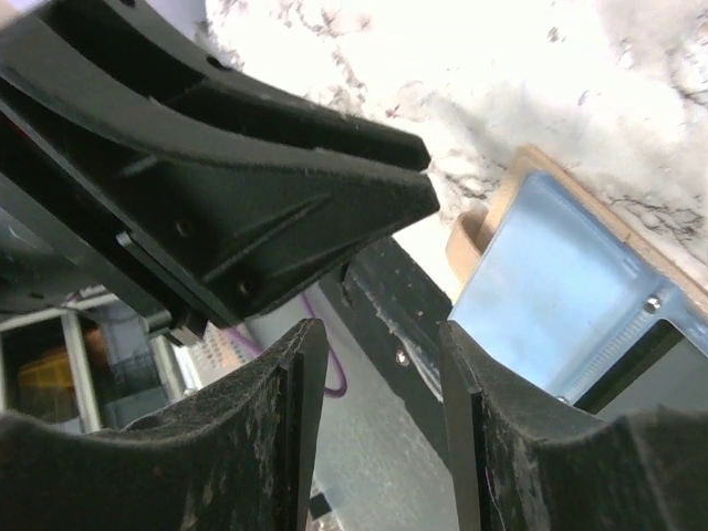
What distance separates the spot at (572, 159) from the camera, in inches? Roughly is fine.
Maybe 7 inches.
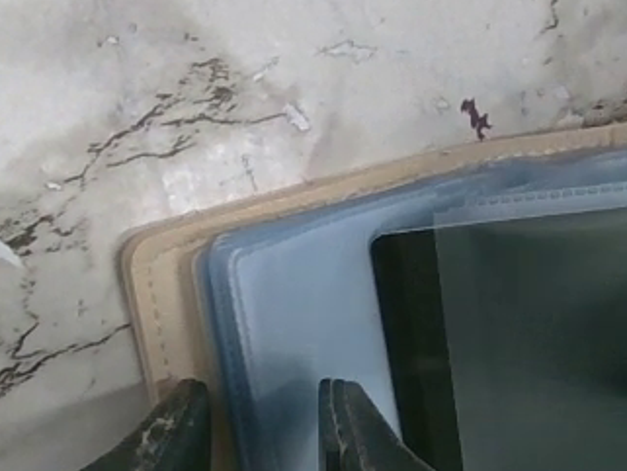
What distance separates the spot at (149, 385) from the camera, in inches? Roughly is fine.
Maybe 6 inches.
